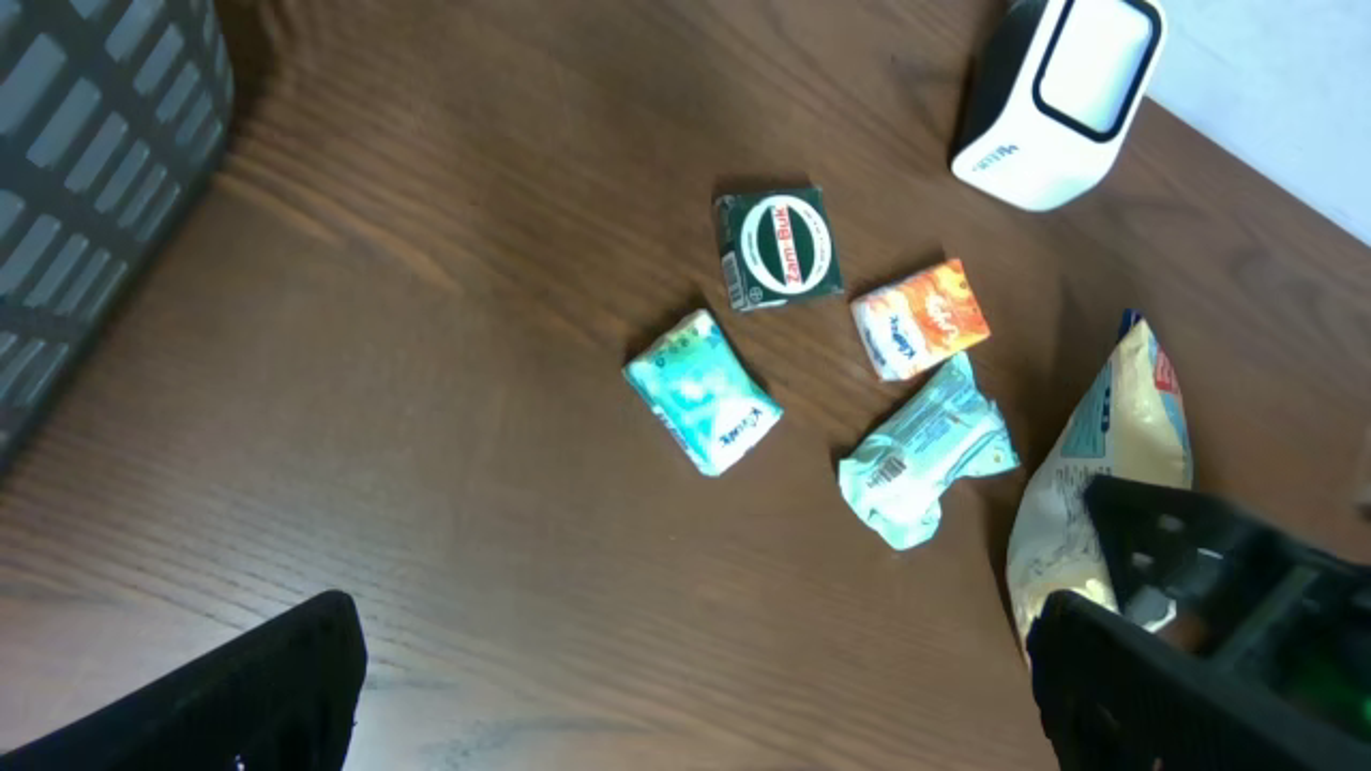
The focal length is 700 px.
Prompt: Estimate the physical length of the teal packet at <697, 388> from the picture. Reply in plain English.
Response: The real-world length of the teal packet at <697, 388> comes to approximately 76 mm.

Prompt: Depth-wise, the teal packet at <697, 388> or the orange packet at <922, 322>: which comes first? Reply in plain English.
Response: Comparing the teal packet at <697, 388> and the orange packet at <922, 322>, the smaller distance from the camera belongs to the teal packet.

Prompt: Let's figure out how wide the teal packet at <697, 388> is. Reply in plain English.
Response: From the image, the width of the teal packet at <697, 388> is estimated at 50 mm.

Prompt: How much is the width of the orange packet at <922, 322>? Reply in plain English.
Response: A gripper closing on the orange packet at <922, 322> needs an opening of about 52 mm.

